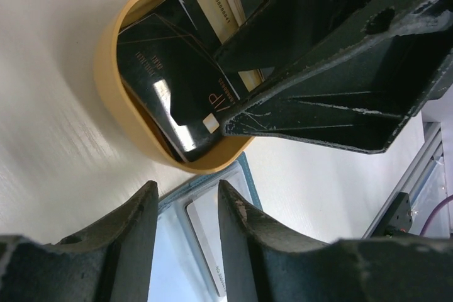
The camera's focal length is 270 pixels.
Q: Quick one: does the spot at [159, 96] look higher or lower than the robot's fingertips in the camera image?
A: Higher.
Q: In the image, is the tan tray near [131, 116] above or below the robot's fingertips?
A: Above.
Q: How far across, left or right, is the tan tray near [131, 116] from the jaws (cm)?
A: 2.6 centimeters to the left.
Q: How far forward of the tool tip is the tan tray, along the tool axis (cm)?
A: Roughly 1.4 centimeters.
